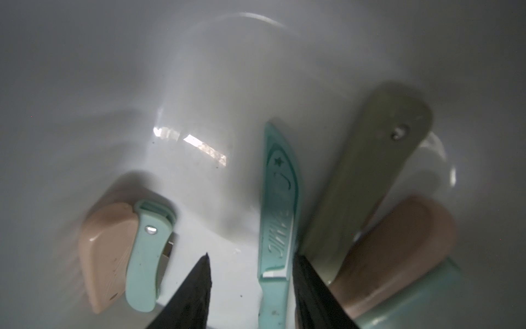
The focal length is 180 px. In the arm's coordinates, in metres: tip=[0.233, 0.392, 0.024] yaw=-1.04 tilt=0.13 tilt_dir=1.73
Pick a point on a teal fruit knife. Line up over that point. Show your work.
Teal fruit knife: pixel (282, 186)
Where the gripper would land: (257, 260)
Error right in the picture ≈ 0.010 m
Error up in the picture ≈ 0.044 m
Picture right, in the arm's axes = (cos(yaw), sin(yaw)) = (cos(-1.04), sin(-1.04)) = (0.506, -0.862)
Picture up, in the arm's axes = (-sin(yaw), cos(yaw)) = (0.862, 0.506)
Move = error right × picture right + error up × picture up = 0.010 × (0.506, -0.862) + 0.044 × (0.862, 0.506) = (0.043, 0.014) m
New position = tip + move = (0.233, 0.392) + (0.043, 0.014) = (0.276, 0.406) m
Distance to move = √(0.043² + 0.014²) = 0.045 m
Lined up before moving (within 0.02 m)? 0.045 ≥ 0.02, so no
